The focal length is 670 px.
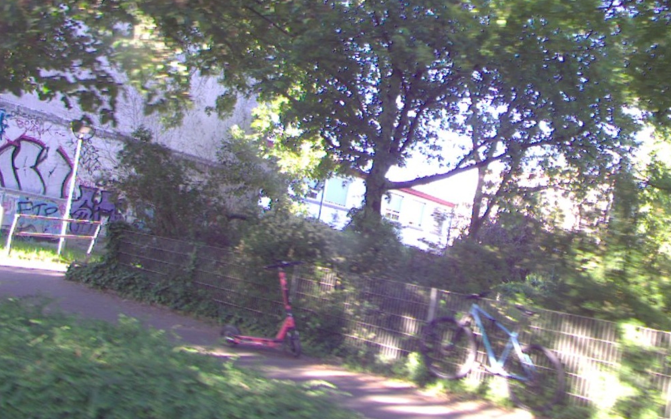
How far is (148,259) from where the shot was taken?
44.2 feet

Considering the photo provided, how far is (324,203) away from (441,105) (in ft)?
99.5

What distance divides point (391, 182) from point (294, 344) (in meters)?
8.65

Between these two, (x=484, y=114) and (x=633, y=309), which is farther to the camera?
(x=484, y=114)

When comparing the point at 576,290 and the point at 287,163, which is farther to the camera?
the point at 287,163

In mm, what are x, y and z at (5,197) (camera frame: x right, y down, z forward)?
(-9725, -288, 21399)

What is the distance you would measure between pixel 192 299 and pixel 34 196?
12755 mm

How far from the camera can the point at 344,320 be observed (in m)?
9.08

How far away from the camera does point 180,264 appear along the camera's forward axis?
43.5ft

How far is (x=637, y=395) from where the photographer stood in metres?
6.21

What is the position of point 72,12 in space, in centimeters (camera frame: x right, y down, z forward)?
(-192, -140, 534)

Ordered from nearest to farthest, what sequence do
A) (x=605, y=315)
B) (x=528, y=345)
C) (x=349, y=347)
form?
(x=528, y=345) → (x=605, y=315) → (x=349, y=347)

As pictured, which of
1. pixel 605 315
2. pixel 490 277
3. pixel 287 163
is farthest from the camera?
pixel 287 163

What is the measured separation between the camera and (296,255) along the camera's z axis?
9906 millimetres

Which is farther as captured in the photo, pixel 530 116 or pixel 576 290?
pixel 530 116

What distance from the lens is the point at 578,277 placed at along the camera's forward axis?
7.31 meters

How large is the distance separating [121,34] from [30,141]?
1774 cm

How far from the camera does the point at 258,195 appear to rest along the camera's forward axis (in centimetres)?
2894

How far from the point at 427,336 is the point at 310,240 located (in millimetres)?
2726

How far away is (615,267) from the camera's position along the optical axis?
24.5ft

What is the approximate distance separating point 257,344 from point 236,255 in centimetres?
245

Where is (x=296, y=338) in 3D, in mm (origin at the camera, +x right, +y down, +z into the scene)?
(-494, 1605, 8693)

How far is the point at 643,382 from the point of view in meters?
6.28
